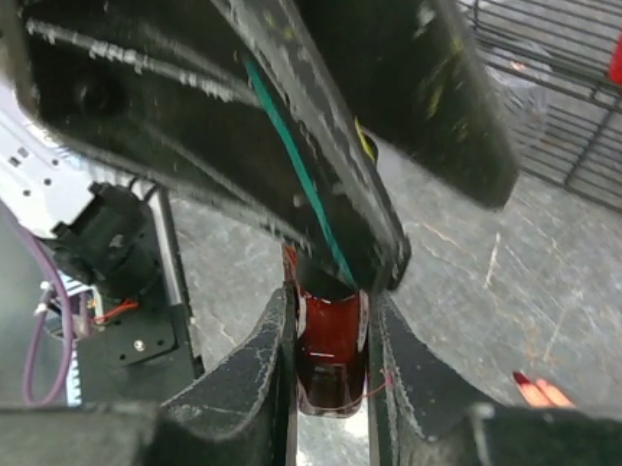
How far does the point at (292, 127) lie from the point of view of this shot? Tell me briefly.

Estimated at 9 centimetres.

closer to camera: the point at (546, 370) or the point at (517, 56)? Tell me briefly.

Going with the point at (546, 370).

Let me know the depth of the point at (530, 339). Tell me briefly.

About 52 centimetres from the camera.

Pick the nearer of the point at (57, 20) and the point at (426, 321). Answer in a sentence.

That would be the point at (57, 20).

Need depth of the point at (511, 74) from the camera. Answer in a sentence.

Its depth is about 56 centimetres.

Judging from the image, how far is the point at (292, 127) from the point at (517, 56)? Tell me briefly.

About 60 centimetres, straight-line.

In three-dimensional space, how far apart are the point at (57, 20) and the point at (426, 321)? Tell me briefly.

approx 49 centimetres

